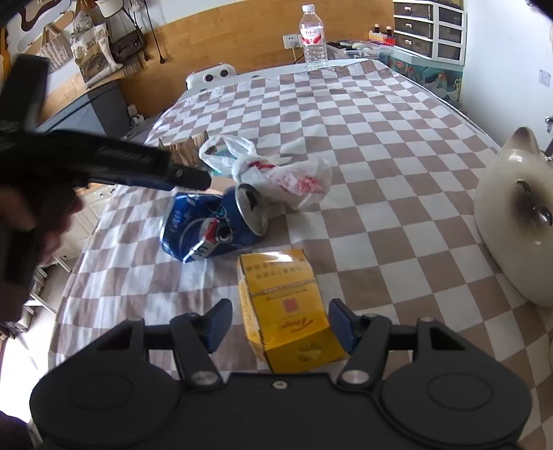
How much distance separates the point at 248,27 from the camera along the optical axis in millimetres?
1027

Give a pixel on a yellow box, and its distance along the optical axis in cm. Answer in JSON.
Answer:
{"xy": [283, 298], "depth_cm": 17.9}

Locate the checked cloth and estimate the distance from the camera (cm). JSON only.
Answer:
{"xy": [380, 138], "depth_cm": 34.7}

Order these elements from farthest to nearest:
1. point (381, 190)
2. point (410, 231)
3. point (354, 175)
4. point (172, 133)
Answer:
point (172, 133), point (354, 175), point (381, 190), point (410, 231)

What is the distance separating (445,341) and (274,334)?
0.372ft

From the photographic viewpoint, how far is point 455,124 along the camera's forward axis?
0.352 meters

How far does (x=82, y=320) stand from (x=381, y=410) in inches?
12.27

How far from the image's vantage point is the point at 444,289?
0.186 m

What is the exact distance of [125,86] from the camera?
1127mm

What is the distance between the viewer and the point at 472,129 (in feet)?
1.085

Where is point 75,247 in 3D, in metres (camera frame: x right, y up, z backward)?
(-1.411, -0.049, -1.332)

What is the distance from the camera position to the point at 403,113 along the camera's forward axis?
399 millimetres

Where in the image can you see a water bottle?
(313, 38)

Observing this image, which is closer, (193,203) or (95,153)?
(95,153)

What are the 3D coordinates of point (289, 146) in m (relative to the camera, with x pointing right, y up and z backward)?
(0.010, 0.137, -0.357)

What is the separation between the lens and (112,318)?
0.218m

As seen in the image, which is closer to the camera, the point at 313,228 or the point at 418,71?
the point at 313,228

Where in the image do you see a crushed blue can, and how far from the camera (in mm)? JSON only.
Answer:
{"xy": [207, 225], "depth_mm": 223}

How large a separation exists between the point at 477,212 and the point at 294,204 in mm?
199

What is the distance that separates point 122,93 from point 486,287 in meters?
1.786

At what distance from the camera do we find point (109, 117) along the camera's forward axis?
1041mm
